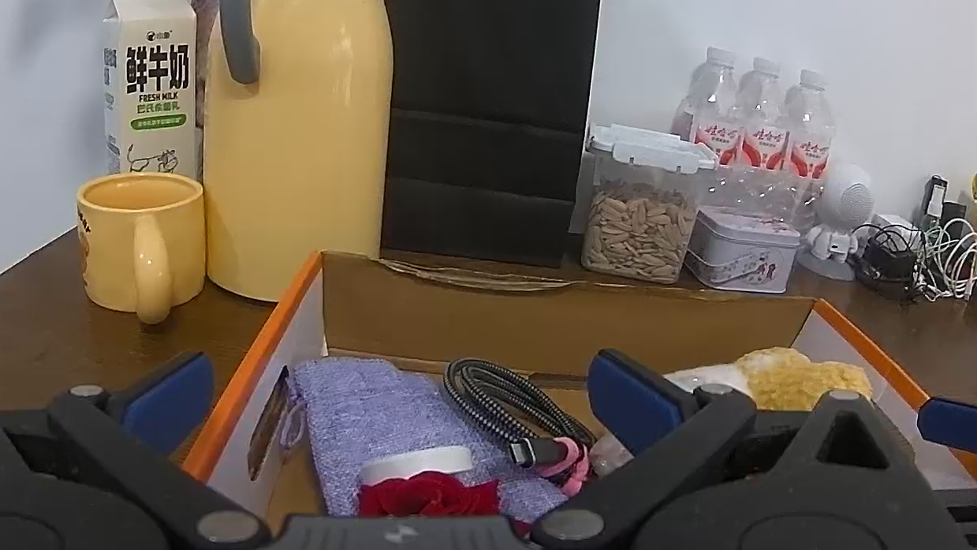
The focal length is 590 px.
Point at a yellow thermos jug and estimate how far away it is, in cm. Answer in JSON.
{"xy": [298, 93], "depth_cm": 37.8}
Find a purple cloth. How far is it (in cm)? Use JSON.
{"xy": [374, 413], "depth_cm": 24.3}
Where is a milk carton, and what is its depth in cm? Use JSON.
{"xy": [149, 69], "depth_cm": 46.0}
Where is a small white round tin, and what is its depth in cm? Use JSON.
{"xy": [416, 462], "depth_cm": 18.6}
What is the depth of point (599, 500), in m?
0.065
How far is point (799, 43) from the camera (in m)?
0.556
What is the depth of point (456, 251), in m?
0.542
